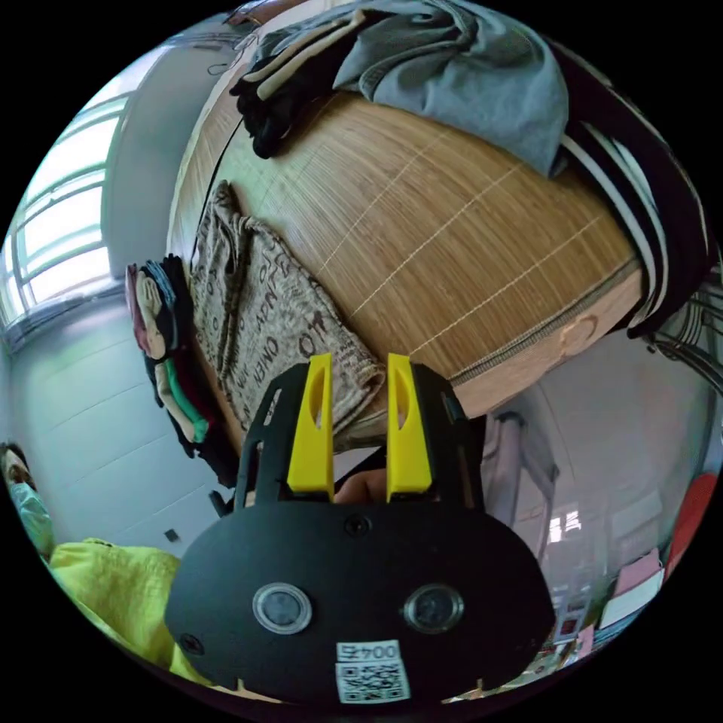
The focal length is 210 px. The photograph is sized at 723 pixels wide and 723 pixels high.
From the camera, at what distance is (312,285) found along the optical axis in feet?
0.923

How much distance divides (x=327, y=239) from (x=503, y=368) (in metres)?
0.269

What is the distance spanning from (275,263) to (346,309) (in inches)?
6.53

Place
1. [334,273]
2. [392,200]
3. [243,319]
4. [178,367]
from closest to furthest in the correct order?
[392,200]
[334,273]
[243,319]
[178,367]

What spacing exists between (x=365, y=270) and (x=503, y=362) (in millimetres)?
184

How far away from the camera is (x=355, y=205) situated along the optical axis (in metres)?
0.216

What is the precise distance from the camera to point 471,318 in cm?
18.5

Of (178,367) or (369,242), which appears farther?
(178,367)

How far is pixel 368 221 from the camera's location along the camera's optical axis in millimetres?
214

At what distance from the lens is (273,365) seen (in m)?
0.426

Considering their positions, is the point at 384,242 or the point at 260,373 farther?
the point at 260,373

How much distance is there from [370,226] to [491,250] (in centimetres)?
13.8

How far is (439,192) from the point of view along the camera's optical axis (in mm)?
160

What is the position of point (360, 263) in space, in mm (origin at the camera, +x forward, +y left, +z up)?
(239, 5, 128)

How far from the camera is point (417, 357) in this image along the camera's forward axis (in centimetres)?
23.1

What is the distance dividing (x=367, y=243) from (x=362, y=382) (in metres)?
0.166

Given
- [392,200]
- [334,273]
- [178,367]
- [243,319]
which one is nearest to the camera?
[392,200]

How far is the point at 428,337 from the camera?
8.56 inches

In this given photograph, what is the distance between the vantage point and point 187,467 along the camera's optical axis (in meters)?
1.611

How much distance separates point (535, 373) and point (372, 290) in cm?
19.8

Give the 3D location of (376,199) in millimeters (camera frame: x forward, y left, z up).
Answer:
(199, -14, 197)

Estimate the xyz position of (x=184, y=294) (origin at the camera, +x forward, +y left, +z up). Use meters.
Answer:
(0.778, 0.889, 0.365)
